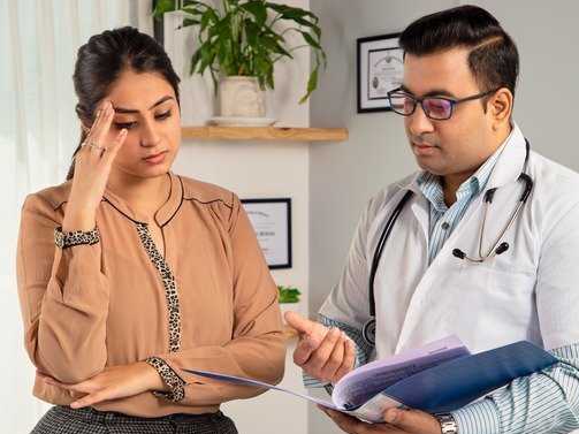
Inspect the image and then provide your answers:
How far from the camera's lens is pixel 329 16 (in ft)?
13.0

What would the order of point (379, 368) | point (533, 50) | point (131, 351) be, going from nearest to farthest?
point (379, 368), point (131, 351), point (533, 50)

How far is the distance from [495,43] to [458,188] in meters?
0.28

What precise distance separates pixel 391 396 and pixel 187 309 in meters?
0.52

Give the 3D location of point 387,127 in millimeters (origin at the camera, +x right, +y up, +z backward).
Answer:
(366, 336, -3749)

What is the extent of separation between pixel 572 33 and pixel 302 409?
183cm

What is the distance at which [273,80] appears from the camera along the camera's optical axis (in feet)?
12.8

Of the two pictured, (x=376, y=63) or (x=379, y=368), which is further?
(x=376, y=63)

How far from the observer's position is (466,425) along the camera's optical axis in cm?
166

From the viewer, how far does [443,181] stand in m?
2.00

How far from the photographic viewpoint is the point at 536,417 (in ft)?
5.44

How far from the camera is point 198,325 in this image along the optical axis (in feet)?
6.42

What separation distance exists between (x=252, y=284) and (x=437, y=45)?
2.01 ft

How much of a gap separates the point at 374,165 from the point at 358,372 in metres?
2.32

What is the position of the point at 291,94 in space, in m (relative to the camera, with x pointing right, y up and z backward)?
(0.01, 0.49, -4.00)

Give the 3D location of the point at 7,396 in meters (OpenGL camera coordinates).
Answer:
(-0.93, -0.59, -3.30)

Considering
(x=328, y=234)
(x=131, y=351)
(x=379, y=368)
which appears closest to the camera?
(x=379, y=368)

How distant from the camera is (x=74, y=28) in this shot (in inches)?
134

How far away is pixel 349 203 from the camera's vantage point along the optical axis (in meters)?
3.91

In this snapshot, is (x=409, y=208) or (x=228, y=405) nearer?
(x=409, y=208)

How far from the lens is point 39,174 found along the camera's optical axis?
132 inches

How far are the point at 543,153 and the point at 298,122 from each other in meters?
1.14

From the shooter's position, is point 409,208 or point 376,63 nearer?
point 409,208
